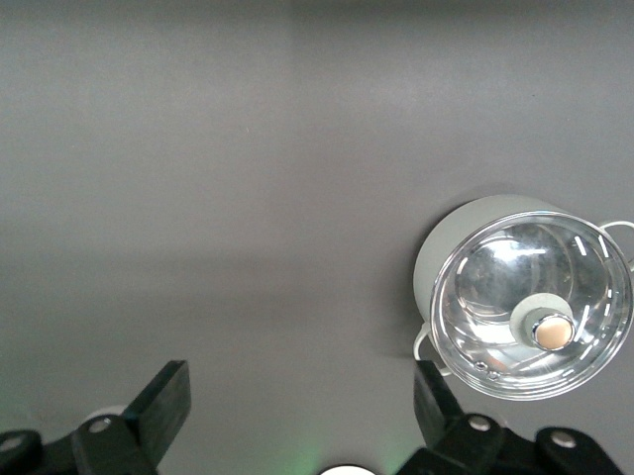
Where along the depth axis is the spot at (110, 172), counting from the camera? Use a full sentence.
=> From where the picture was taken, the spot at (110, 172) is about 23.1 in away.
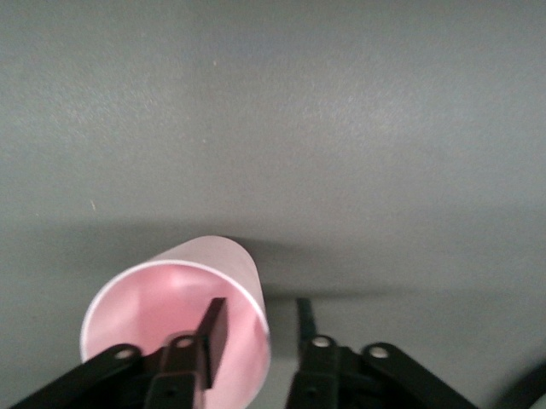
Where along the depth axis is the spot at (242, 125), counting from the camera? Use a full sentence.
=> From where the picture was taken, the spot at (242, 125) is about 8.0 in away.
